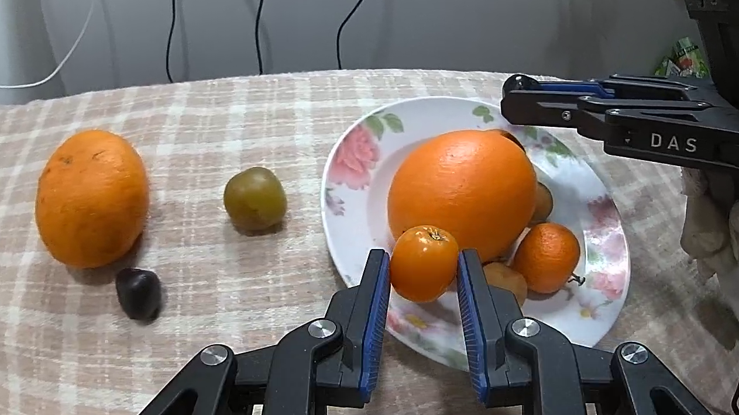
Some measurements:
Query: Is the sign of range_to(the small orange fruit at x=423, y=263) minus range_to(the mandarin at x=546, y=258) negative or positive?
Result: negative
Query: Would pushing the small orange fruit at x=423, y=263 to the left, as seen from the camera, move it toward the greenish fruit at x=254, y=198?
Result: yes
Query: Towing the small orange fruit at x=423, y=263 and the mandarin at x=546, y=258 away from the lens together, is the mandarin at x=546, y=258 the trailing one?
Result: no
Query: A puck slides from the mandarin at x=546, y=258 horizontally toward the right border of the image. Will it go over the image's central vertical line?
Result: no
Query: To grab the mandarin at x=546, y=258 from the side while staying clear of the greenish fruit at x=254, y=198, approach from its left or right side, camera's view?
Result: right
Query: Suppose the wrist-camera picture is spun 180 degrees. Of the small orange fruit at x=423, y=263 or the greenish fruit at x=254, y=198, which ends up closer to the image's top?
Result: the small orange fruit
